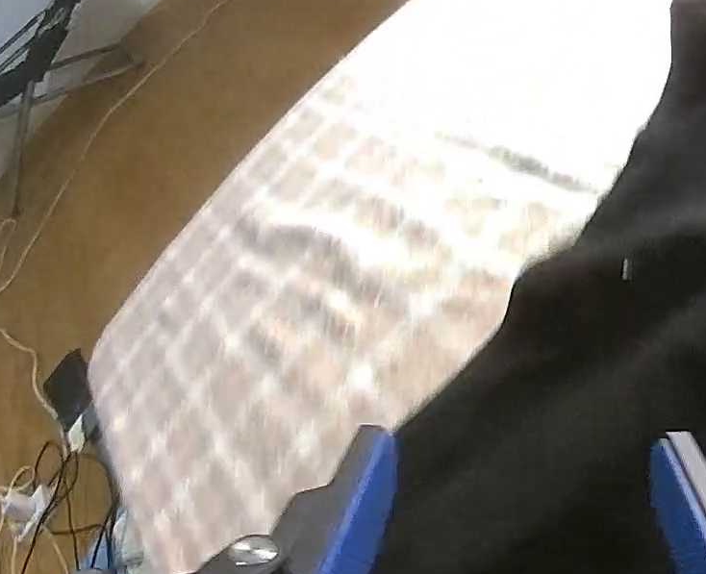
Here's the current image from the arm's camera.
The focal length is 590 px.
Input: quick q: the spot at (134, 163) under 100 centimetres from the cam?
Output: no
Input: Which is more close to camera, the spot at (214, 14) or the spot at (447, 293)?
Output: spot at (447, 293)
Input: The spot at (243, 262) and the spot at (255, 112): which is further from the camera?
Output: spot at (255, 112)
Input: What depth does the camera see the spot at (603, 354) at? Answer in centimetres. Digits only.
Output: 19.4
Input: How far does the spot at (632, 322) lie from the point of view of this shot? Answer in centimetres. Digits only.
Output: 19.4
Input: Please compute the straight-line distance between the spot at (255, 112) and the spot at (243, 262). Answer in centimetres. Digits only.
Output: 83.1
